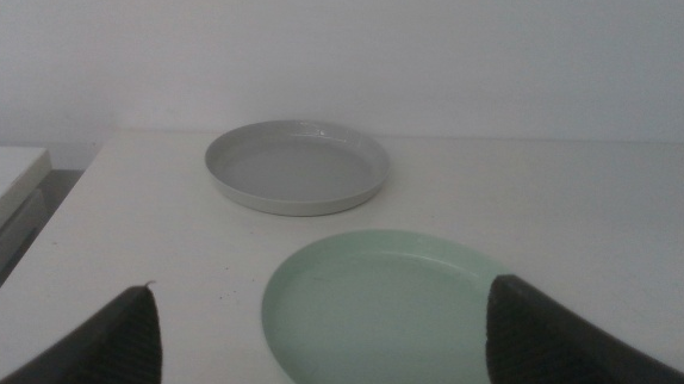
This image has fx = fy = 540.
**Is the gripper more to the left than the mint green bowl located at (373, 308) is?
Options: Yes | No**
Yes

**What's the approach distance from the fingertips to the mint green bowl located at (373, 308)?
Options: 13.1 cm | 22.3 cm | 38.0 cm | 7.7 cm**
22.3 cm

